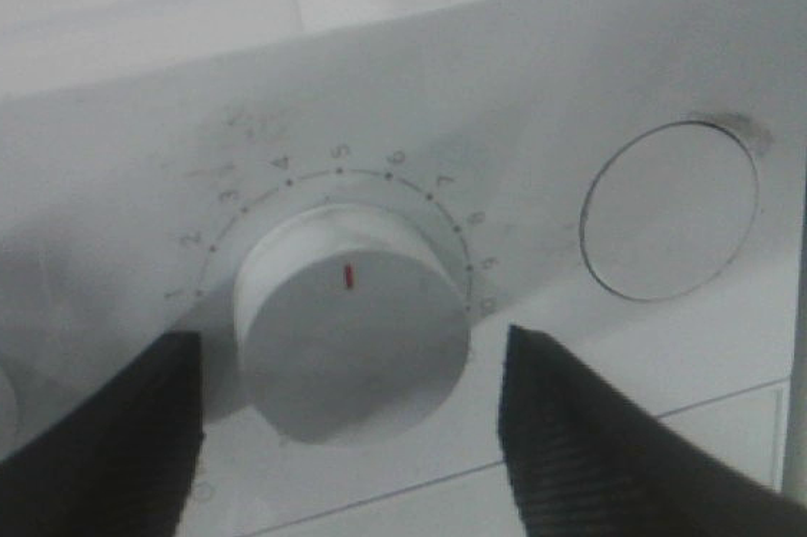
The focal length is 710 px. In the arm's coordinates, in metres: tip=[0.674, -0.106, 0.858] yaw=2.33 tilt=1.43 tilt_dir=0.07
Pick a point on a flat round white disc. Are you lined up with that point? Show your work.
Flat round white disc: pixel (671, 213)
Going straight down, the gripper lands at: (393, 374)
Error right in the picture ≈ -0.018 m (as if seen from straight overhead; perspective puts the point's pixel right of the landing spot)
Error up in the picture ≈ -0.001 m
Picture right, in the arm's axes = (cos(yaw), sin(yaw)) = (cos(2.33), sin(2.33)) = (-0.688, 0.725)
Picture up, in the arm's axes = (-sin(yaw), cos(yaw)) = (-0.725, -0.688)
Move = error right × picture right + error up × picture up = -0.018 × (-0.688, 0.725) + (-0.001) × (-0.725, -0.688) = (0.013, -0.012) m
New position = tip + move = (0.674, -0.106) + (0.013, -0.012) = (0.687, -0.118) m
Distance to move = √(0.013² + (-0.012)²) = 0.018 m
Lined up (within 0.02 m)? 0.018 < 0.02, so yes
